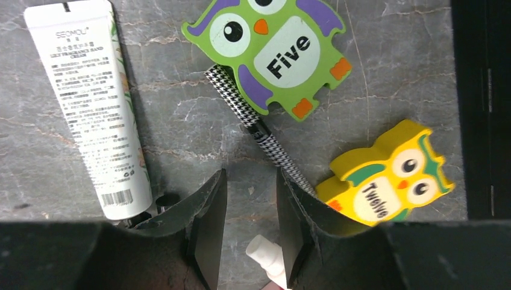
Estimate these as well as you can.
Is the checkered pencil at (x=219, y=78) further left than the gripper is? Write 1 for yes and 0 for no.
1
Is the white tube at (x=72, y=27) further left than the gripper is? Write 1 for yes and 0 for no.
1
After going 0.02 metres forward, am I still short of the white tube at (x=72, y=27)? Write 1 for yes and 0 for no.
1
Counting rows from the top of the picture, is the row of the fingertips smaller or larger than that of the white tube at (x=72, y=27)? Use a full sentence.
The row number is larger for the fingertips.
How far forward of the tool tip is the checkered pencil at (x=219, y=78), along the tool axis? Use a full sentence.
In the gripper's forward direction, the gap from the tips to the checkered pencil at (x=219, y=78) measures 0.027 metres.
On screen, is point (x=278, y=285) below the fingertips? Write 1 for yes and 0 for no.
1.
